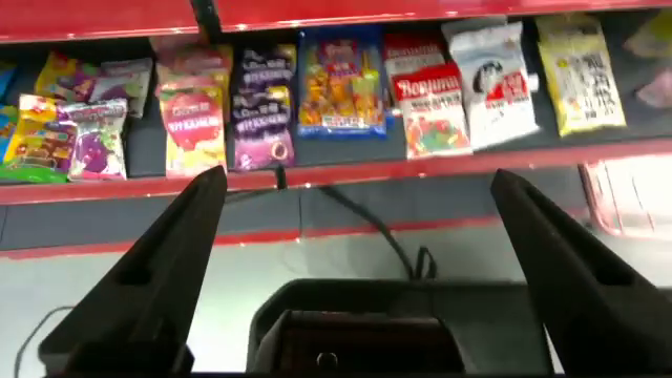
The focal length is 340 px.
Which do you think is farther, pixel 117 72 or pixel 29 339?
pixel 29 339

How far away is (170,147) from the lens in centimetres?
61.3

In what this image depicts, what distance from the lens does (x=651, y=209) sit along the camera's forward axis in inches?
43.23

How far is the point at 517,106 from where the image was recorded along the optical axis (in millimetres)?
644

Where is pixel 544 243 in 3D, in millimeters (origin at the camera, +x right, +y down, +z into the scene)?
(59, 13, 96)

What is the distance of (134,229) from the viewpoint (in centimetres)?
99.3

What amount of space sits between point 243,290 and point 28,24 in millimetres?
905

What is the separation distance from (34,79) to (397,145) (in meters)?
0.73

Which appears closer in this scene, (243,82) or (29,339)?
(243,82)

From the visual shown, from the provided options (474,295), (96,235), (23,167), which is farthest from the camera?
(96,235)

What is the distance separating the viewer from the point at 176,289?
0.276 ft

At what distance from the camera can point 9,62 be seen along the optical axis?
68.0cm

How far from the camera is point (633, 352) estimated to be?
68 millimetres

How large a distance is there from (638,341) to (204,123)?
639mm

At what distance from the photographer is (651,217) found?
1090 millimetres

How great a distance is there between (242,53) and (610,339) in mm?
712

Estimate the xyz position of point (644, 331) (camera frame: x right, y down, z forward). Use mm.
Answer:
(62, 27, 69)

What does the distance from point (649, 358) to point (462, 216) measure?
1022 millimetres

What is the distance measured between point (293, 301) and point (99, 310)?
221mm

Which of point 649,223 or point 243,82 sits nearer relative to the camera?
point 243,82

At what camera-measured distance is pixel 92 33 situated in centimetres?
25.5

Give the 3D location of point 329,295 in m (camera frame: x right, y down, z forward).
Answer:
(-0.006, 0.081, 0.278)

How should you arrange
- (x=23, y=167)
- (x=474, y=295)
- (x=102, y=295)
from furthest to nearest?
(x=23, y=167)
(x=474, y=295)
(x=102, y=295)
